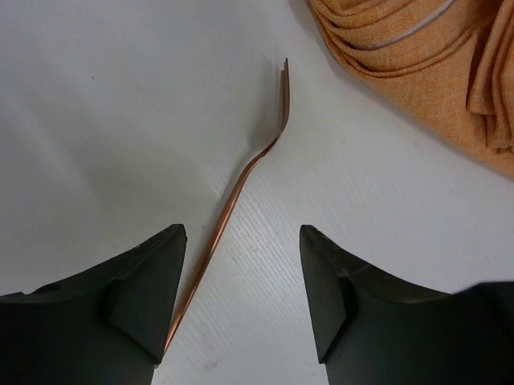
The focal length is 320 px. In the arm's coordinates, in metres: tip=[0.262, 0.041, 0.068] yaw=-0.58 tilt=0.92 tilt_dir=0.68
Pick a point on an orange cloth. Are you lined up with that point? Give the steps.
Orange cloth: at (438, 56)
Going straight down, the gripper lands at: (216, 220)
Error right in the picture ≈ 0.150 m
Error up in the picture ≈ 0.112 m
Picture right, in the arm's axes = (cos(yaw), sin(yaw)) = (cos(-0.58), sin(-0.58)) = (0.836, -0.548)
Picture up, in the arm's axes = (-sin(yaw), cos(yaw)) = (0.548, 0.836)
Move = error right * picture right + error up * picture up = 0.150 * (0.836, -0.548) + 0.112 * (0.548, 0.836) = (0.187, 0.011) m
New position = tip + move = (0.262, 0.041) + (0.187, 0.011) = (0.449, 0.052) m
Length of the move = sqrt(0.187^2 + 0.011^2) = 0.187 m
Lined up (within 0.02 m)? 0.187 >= 0.02, so no
